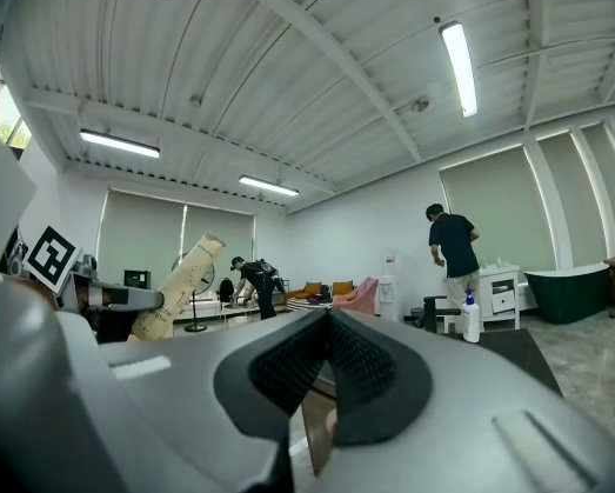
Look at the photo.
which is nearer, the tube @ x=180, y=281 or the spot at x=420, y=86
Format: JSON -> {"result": "tube @ x=180, y=281"}
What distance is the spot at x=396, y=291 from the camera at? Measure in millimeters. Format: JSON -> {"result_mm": 2544}
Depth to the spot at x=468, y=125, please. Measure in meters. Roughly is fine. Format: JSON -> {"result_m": 1.60}
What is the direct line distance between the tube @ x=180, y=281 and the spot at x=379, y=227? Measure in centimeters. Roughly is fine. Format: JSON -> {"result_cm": 331}
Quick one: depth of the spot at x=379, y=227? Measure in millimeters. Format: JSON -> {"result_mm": 3155}
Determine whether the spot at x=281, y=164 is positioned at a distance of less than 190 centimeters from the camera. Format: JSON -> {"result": false}
